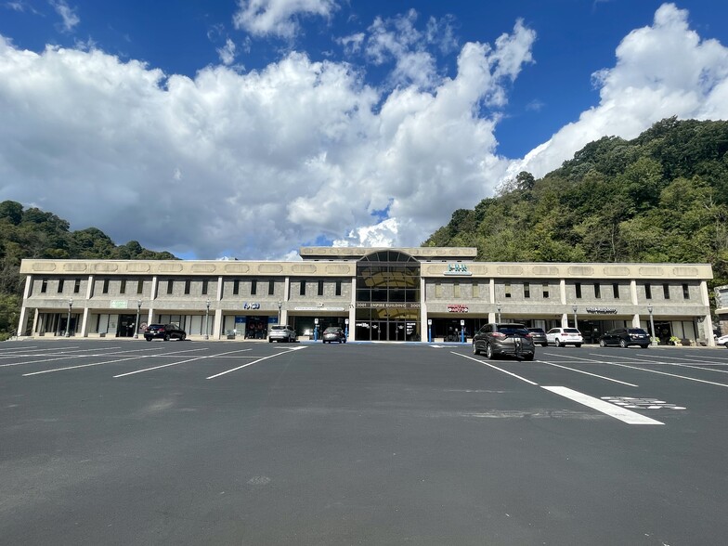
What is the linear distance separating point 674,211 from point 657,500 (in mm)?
76794

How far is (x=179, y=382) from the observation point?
10.6m

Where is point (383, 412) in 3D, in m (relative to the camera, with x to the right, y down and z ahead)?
(0.34, 2.52, 7.35)

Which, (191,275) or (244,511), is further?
(191,275)

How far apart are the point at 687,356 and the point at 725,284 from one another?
3711 cm

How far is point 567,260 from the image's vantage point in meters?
60.8

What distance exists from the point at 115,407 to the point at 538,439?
7286 millimetres

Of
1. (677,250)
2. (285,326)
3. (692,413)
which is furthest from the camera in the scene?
(677,250)

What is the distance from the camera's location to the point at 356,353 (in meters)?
22.8

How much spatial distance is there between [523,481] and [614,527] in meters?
1.01

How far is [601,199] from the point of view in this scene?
71.5 m

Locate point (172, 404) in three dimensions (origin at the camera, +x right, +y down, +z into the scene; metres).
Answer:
(-3.71, 2.54, 7.88)

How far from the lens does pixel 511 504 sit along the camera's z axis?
369 cm

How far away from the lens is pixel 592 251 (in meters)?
65.1

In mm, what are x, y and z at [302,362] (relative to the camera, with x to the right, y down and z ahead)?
(-2459, 3568, 16203)

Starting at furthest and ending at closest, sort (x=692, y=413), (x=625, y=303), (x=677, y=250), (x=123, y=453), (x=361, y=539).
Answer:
(x=677, y=250) > (x=625, y=303) > (x=692, y=413) > (x=123, y=453) > (x=361, y=539)

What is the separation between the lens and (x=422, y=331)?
154ft

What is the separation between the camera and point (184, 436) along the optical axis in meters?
5.74

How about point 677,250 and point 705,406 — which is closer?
point 705,406

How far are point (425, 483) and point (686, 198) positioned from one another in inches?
3197

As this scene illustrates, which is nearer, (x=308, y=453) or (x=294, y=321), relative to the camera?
(x=308, y=453)

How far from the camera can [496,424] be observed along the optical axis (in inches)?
258

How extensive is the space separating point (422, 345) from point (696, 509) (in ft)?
106
